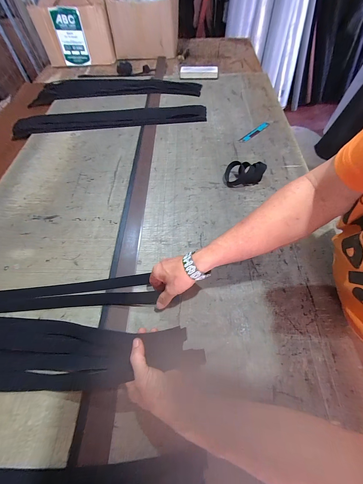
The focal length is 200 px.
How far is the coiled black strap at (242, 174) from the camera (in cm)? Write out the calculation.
Endpoints: (223, 174), (263, 174)
Actual size ≈ 12.0 cm
Size in the image = 263 - 223 = 40 px
Distance from the camera = focal length · actual size / size in the image = 200 · 12.0 / 40 = 60.0 cm
